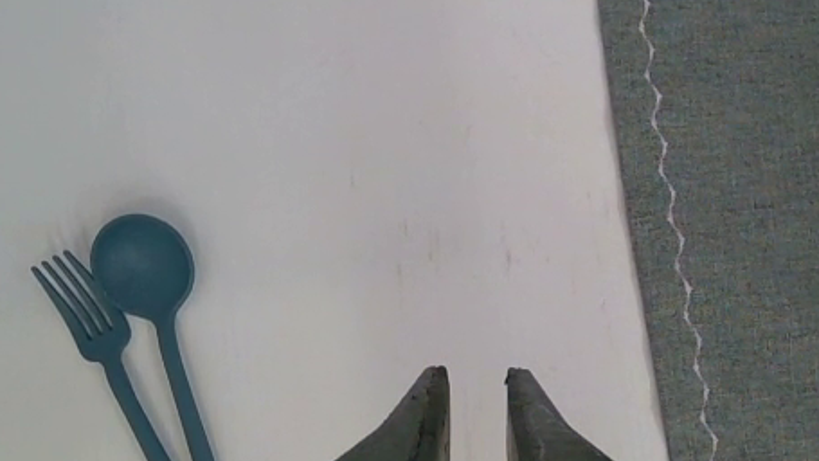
1. Measure the sideways offset of the fork at pixel (98, 325) from the jaws.
To be in line with the fork at pixel (98, 325), the fingertips should slide 166 millimeters to the left.
2. Distance between end-effector fingertips and the blue spoon at pixel (143, 260)?
The gap from the gripper tips to the blue spoon at pixel (143, 260) is around 205 millimeters.
3. Forward distance along the gripper's axis, fingertips to the fork at pixel (98, 325)?
Ignoring sideways offset, the fork at pixel (98, 325) is ahead of the fingertips along the gripper's pointing direction by 104 millimeters.
